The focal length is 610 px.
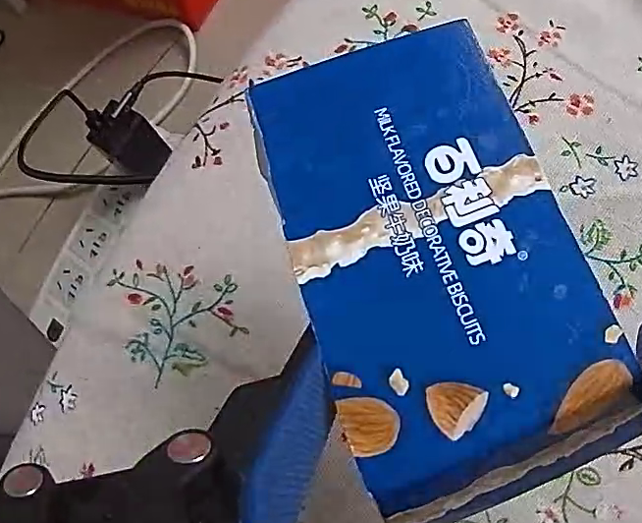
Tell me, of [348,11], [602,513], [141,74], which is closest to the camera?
[602,513]

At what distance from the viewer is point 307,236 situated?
0.397ft

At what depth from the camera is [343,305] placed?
11.5 centimetres

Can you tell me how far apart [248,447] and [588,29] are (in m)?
0.207

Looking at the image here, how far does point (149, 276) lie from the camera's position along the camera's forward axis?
0.213m

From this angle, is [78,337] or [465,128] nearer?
[465,128]

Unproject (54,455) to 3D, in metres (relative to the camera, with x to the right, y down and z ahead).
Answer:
(-0.103, 0.072, 0.203)

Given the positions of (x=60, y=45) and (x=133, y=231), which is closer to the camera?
(x=133, y=231)

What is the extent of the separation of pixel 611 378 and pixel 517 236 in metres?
0.033

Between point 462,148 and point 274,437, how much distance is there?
0.069m

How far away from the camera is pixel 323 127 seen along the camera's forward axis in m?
0.129

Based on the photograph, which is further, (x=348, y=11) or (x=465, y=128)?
(x=348, y=11)

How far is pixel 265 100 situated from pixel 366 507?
0.407 feet

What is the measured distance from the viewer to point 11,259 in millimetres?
540

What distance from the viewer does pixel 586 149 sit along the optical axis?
197 mm

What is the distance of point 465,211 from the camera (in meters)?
0.116

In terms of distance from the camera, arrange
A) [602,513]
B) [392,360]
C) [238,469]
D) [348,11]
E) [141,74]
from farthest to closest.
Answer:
[141,74] → [348,11] → [602,513] → [392,360] → [238,469]

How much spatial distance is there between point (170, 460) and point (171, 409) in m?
0.120

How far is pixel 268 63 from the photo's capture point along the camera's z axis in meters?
0.229

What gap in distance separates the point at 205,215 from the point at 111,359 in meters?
0.062

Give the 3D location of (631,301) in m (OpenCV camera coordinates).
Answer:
(0.101, 0.015, 0.181)

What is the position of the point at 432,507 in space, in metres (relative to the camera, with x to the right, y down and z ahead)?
(0.019, 0.047, 0.108)

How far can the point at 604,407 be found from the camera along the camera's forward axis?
10.0cm
